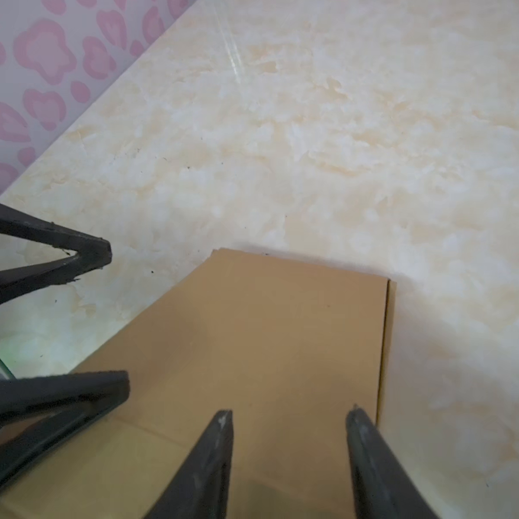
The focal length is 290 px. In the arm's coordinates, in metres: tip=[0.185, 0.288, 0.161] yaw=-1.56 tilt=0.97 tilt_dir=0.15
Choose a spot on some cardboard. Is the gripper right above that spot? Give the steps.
Cardboard: at (262, 339)
Spot straight below the gripper: (305, 426)
Offset right in the image ≈ -0.029 m
Offset up in the image ≈ 0.042 m
Image right, in the arm's axes = (cos(yaw), sin(yaw)) = (cos(-1.56), sin(-1.56)) = (0.011, -1.000)
Image up, in the arm's axes = (-sin(yaw), cos(yaw)) = (1.000, 0.011)
Move = offset right · image right + offset up · image up = -0.029 · (0.011, -1.000) + 0.042 · (1.000, 0.011) = (0.042, 0.029) m
Goal = tip + move = (0.185, 0.288) + (0.042, 0.029) = (0.227, 0.317) m
Length of the move = √(0.042² + 0.029²) = 0.051 m
Lined up (within 0.02 m)? 0.051 ≥ 0.02, so no
